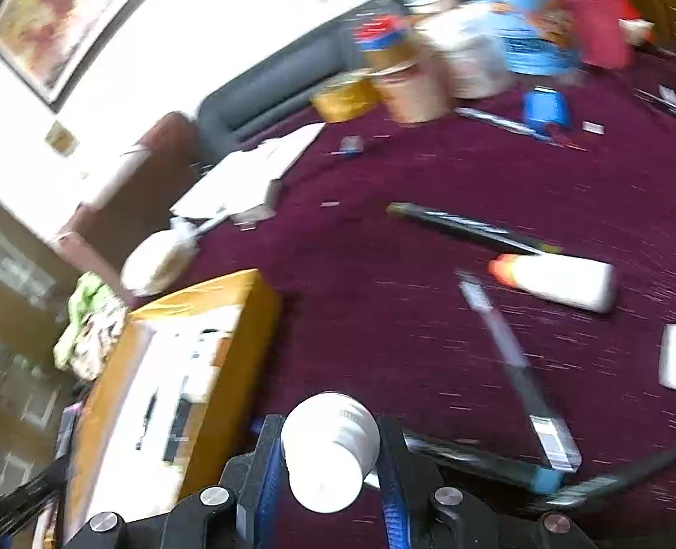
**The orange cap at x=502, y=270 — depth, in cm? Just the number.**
21.4

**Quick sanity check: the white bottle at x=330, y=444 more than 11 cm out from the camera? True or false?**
False

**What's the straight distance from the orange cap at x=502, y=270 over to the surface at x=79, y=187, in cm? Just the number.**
293.6

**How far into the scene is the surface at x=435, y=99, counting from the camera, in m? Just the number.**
0.400

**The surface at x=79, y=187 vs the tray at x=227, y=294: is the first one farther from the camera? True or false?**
True

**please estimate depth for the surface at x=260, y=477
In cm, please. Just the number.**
7.8

